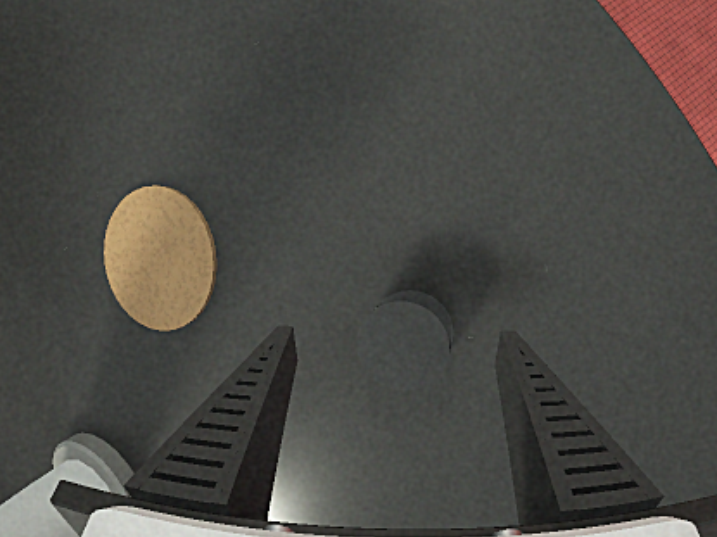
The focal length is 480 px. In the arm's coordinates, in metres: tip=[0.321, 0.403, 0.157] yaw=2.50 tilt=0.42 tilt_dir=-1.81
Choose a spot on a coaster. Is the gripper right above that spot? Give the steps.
Coaster: at (159, 258)
Spot straight below the gripper: (438, 276)
Offset right in the image ≈ -0.167 m
Offset up in the image ≈ 0.001 m
Image right, in the arm's axes = (cos(yaw), sin(yaw)) = (cos(2.50), sin(2.50)) = (-0.801, 0.598)
Image up, in the arm's axes = (-sin(yaw), cos(yaw)) = (-0.598, -0.801)
Move = offset right × image right + offset up × image up = -0.167 × (-0.801, 0.598) + 0.001 × (-0.598, -0.801) = (0.133, -0.101) m
Goal = tip + move = (0.321, 0.403) + (0.133, -0.101) = (0.454, 0.302) m
Distance to move = √(0.133² + (-0.101)²) = 0.167 m
Lined up (within 0.02 m)? 0.167 ≥ 0.02, so no
